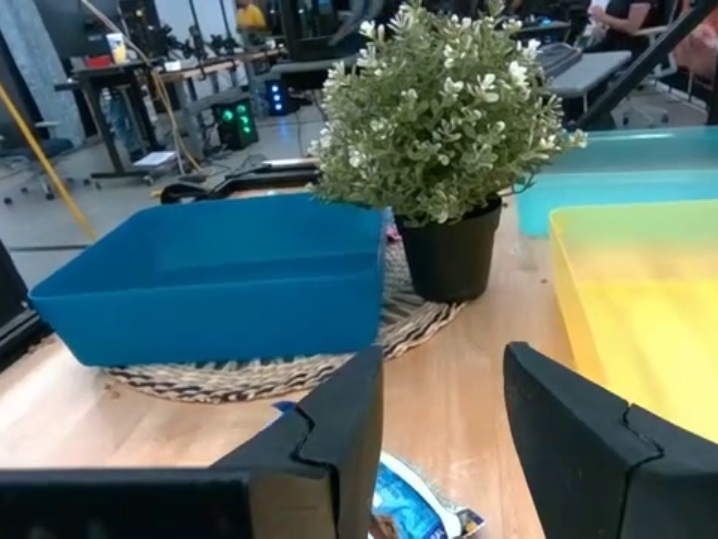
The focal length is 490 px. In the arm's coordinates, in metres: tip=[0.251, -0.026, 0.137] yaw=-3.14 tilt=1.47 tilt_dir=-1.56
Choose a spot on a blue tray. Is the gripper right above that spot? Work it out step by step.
Blue tray: pixel (688, 172)
Where the gripper would land: below the image
Error right in the image ≈ 0.238 m
Error up in the image ≈ 0.324 m
Image right, in the arm's axes = (cos(yaw), sin(yaw)) = (cos(-3.14), sin(-3.14)) = (-1.000, -0.002)
Image up, in the arm's axes = (-sin(yaw), cos(yaw)) = (0.002, -1.000)
Move = error right · image right + error up · image up = 0.238 · (-1.000, -0.002) + 0.324 · (0.002, -1.000) = (-0.237, -0.324) m
Target = tip + move = (0.251, -0.026) + (-0.237, -0.324) = (0.014, -0.350) m
Distance to move = √((-0.237)² + (-0.324)²) = 0.401 m
Lined up (within 0.02 m)? 0.401 ≥ 0.02, so no
